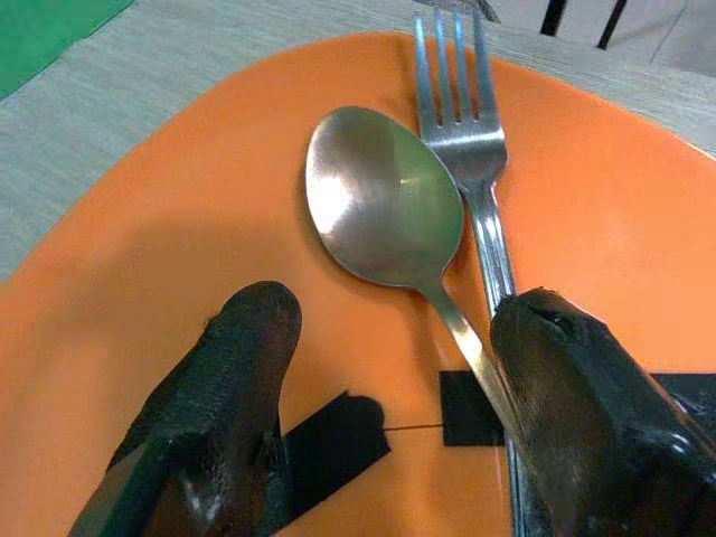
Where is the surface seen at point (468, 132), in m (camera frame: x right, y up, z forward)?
(0.032, 0.041, 0.137)

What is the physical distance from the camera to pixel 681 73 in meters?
0.158

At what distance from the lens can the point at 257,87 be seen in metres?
0.150

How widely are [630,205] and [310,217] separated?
9.0cm

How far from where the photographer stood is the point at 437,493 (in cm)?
10.2

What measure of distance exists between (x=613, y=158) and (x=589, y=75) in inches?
2.00

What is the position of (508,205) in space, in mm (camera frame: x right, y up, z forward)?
(43, 19, 134)

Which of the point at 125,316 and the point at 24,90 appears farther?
the point at 24,90

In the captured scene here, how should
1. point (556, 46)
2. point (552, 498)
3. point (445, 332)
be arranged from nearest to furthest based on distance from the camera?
point (552, 498) < point (445, 332) < point (556, 46)

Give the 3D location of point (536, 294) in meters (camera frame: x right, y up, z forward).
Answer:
(0.038, -0.005, 0.098)

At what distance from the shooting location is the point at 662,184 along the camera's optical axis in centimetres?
12.5

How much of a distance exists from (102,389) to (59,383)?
0.014 meters

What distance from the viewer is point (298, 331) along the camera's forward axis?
5.71 inches

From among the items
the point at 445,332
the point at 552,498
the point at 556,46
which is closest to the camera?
the point at 552,498

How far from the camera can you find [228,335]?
110 mm

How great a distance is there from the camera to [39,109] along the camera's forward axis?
200 mm

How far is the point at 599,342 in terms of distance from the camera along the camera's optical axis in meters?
0.074

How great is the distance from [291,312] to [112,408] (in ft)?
0.177

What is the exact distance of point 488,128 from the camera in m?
0.136

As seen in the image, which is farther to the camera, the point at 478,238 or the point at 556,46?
the point at 556,46

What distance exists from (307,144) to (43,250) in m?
0.087
